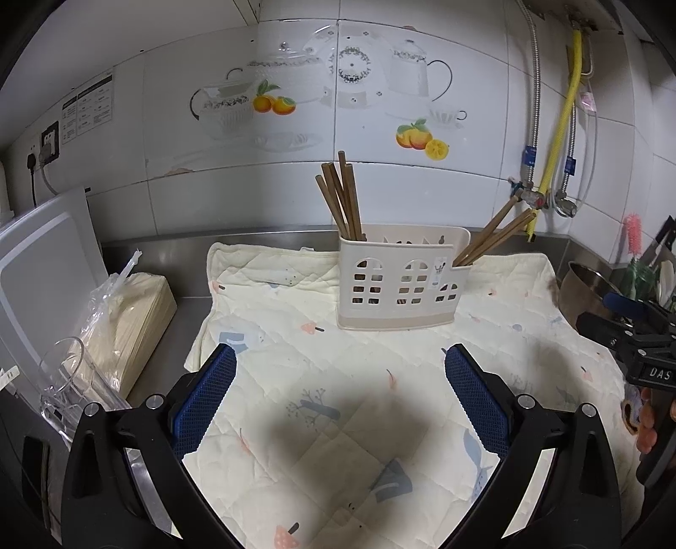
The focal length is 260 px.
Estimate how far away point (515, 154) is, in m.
0.399
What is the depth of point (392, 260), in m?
0.319
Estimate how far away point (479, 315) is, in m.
0.409
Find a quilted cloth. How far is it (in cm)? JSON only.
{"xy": [341, 439], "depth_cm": 22.9}
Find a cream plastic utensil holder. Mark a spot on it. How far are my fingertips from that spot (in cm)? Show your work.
Where the fingertips would meet: at (340, 340), depth ≈ 13.1 cm
Cream plastic utensil holder: at (400, 281), depth ≈ 33.7 cm
Forward = object depth - fingertip depth = 33.7 - 13.1 = 20.6 cm
Right of the fingertips ≈ 7.9 cm
Down from the fingertips ≈ -2.4 cm
Total distance = √(forward² + right² + down²) = √(20.6² + 7.9² + (-2.4)²) = 22.2 cm
